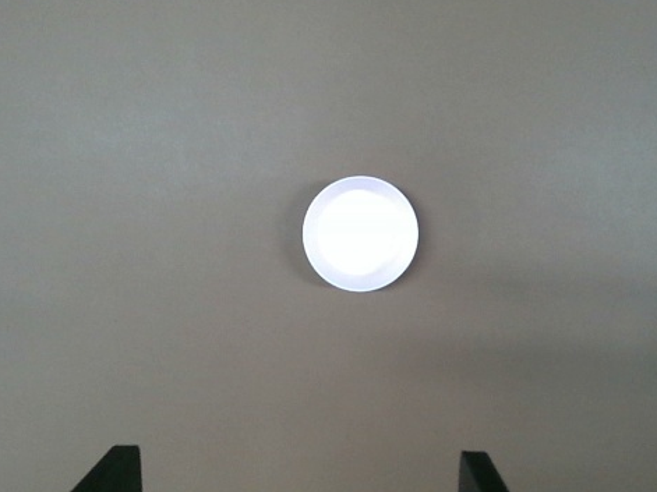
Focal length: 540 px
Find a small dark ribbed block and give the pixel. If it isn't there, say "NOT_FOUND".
NOT_FOUND
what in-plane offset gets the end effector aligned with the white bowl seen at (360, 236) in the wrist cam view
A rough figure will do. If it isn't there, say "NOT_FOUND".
Right 0.04 m, then up 0.07 m.
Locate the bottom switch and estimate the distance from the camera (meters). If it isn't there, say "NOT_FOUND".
NOT_FOUND
